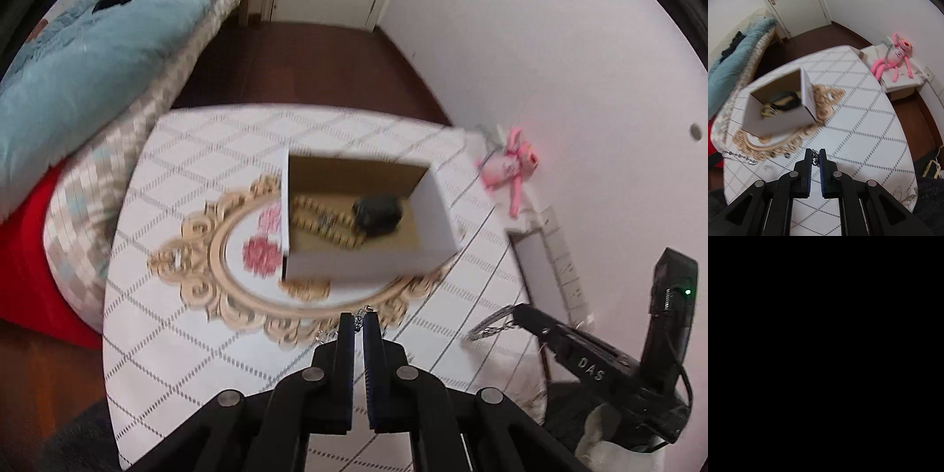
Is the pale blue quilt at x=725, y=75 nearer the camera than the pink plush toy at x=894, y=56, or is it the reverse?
the pale blue quilt
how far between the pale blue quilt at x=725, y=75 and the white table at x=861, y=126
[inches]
26.9 inches
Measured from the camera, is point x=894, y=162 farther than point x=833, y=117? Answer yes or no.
no
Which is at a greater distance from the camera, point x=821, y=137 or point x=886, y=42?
point x=886, y=42
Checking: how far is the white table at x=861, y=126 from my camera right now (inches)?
8.7 inches
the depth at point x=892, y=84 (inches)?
20.6 inches
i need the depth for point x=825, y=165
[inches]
3.1 inches
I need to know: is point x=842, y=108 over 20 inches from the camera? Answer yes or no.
no
